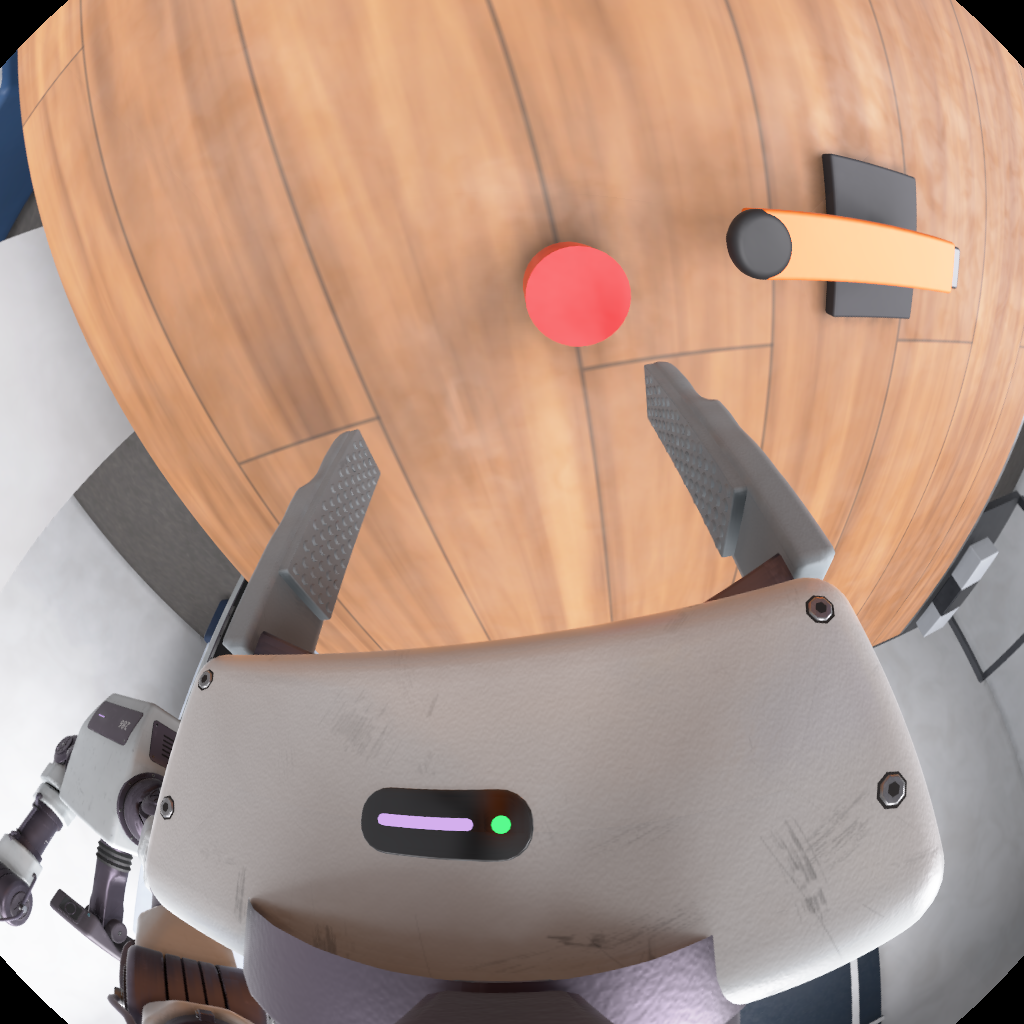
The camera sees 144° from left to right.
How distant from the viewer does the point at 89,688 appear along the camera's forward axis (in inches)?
45.44

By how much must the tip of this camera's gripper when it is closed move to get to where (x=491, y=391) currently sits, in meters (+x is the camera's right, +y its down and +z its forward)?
(-0.008, -0.034, 0.078)

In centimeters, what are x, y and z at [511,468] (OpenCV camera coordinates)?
(0.0, -2.7, 25.5)

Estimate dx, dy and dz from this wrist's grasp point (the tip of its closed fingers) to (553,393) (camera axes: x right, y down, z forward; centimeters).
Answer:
(2.7, -3.4, 7.9)

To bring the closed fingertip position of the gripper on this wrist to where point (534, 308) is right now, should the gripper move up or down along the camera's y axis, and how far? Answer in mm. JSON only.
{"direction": "up", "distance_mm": 51}

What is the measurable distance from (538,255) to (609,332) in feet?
0.154

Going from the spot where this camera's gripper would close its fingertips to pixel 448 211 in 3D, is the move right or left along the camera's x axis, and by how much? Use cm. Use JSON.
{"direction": "left", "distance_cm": 2.6}

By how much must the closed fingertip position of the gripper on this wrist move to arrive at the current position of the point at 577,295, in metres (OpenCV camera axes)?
(0.030, -0.055, 0.007)

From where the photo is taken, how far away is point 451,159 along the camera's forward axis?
0.137m

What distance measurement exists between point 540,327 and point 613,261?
0.137ft

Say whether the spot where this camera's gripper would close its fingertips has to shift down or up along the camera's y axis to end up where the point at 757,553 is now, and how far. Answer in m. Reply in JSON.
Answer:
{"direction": "down", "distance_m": 0.042}

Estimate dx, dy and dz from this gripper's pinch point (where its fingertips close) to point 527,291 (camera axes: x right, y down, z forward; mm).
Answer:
(10, -56, 6)

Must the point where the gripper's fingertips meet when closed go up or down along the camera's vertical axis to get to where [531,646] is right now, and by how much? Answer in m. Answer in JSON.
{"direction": "down", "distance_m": 0.049}

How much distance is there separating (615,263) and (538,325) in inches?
1.65

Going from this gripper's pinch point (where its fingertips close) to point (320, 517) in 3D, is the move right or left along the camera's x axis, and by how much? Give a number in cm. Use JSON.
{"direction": "left", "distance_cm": 5.2}

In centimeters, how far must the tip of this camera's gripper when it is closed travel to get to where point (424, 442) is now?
11.1

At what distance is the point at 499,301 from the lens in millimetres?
186

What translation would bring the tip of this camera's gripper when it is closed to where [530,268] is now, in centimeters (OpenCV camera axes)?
(1.1, -7.0, 0.9)

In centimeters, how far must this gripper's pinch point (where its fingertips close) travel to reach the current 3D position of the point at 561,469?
11.9

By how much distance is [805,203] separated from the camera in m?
0.135
